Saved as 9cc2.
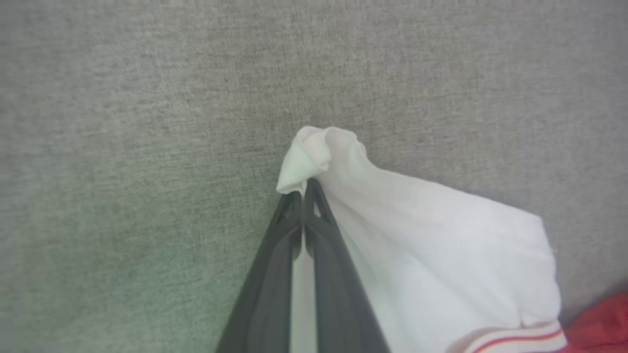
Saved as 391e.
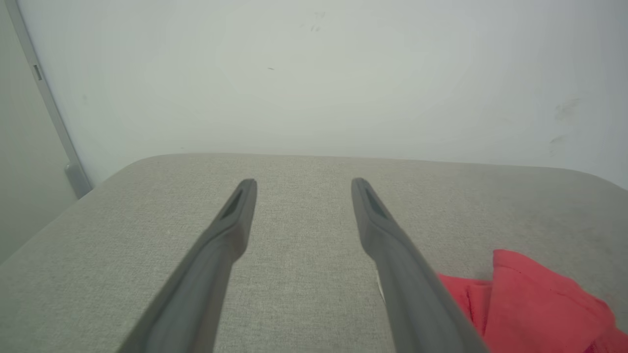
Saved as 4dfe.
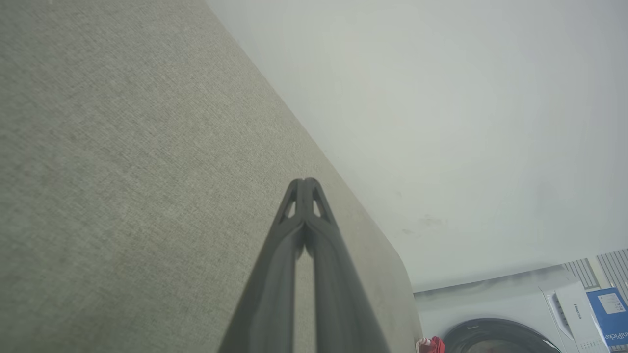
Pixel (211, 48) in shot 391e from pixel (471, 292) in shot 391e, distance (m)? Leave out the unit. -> 0.696
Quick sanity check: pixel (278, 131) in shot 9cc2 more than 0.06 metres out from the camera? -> yes
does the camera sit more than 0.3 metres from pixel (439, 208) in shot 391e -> yes
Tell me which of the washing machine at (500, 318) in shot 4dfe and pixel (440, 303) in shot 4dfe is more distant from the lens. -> pixel (440, 303) in shot 4dfe
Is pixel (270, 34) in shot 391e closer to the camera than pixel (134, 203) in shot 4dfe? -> no
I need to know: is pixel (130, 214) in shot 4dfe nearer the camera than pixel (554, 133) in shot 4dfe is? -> yes
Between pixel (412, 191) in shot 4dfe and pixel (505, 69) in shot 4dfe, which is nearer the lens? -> pixel (505, 69) in shot 4dfe
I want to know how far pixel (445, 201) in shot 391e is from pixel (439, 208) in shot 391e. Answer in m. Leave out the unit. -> 0.026
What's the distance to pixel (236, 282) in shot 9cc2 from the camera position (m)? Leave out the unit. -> 0.091
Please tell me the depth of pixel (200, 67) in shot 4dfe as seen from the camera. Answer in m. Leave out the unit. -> 0.278
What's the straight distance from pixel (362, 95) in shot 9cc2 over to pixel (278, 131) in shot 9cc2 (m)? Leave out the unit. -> 0.033
